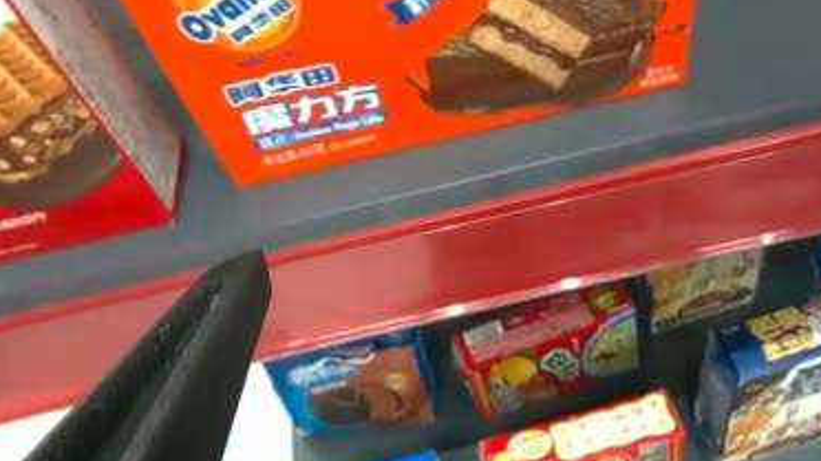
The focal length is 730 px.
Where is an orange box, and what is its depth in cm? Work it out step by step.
Position in the image: (360, 38)
Opposite edges: (155, 51), (687, 51)
Apparent size = 687 - 155 = 532 px
Real size ~ 17.2 cm
Distance from the camera = focal length * real size / apparent size = 730 * 17.2 / 532 = 23.6 cm
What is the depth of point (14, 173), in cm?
22.8
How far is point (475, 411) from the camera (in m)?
0.613
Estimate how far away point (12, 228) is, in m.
0.247
